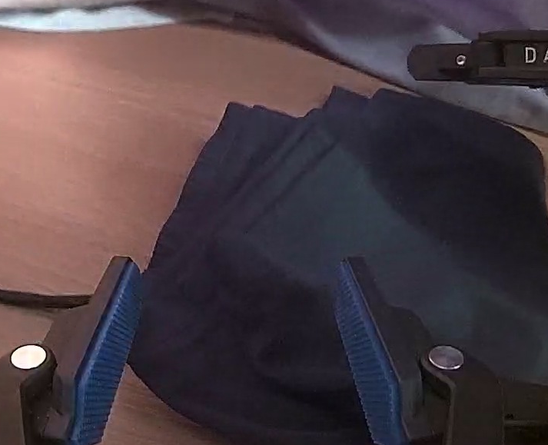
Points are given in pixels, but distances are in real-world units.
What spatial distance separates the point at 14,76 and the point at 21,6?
70 mm

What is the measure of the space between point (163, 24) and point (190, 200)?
0.18 m

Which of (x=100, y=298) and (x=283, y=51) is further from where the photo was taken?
(x=283, y=51)

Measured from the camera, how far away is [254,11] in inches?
11.99

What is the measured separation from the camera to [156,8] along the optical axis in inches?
11.80

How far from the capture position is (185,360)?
15.1cm

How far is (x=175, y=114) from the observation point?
0.25 m

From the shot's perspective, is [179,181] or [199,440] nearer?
[199,440]

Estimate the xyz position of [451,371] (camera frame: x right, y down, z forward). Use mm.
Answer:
(32, 28, 78)

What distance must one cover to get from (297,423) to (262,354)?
0.03 m

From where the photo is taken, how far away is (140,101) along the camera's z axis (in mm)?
249

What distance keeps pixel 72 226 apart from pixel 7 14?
0.630 ft

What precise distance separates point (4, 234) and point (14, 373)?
0.432 feet

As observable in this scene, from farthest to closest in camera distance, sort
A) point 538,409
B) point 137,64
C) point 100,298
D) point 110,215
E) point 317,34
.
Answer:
point 317,34, point 137,64, point 110,215, point 100,298, point 538,409

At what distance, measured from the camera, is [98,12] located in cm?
28.7

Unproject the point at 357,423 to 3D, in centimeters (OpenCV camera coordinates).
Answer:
(2.8, 6.8, 14.6)

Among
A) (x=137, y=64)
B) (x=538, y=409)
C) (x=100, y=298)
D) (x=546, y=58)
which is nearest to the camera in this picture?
(x=538, y=409)

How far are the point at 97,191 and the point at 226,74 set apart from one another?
4.67 inches

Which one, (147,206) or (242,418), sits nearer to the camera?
(242,418)

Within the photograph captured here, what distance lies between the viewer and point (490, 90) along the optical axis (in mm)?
294

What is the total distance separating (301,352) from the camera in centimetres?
15.0

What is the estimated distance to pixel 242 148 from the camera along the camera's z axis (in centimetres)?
19.7

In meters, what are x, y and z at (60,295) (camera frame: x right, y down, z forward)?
(-0.082, 0.031, 0.170)
